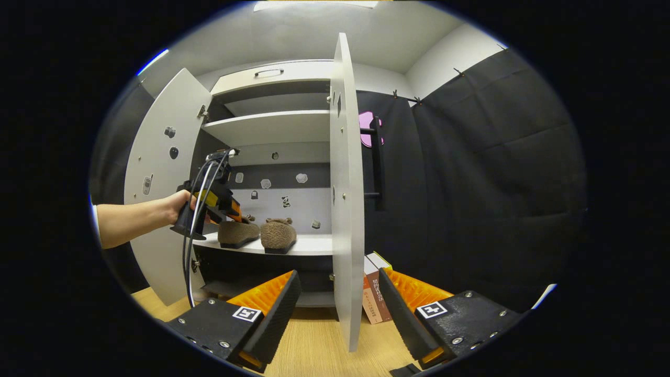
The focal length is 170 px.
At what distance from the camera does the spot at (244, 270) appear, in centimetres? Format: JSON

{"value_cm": 56.6}

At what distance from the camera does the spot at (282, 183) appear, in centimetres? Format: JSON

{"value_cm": 71.5}

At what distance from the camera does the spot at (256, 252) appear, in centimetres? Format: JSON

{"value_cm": 38.8}

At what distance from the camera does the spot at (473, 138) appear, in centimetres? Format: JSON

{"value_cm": 54.8}

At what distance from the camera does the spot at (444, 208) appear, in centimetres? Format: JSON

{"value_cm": 75.9}

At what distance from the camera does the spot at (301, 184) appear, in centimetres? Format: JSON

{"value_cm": 72.6}

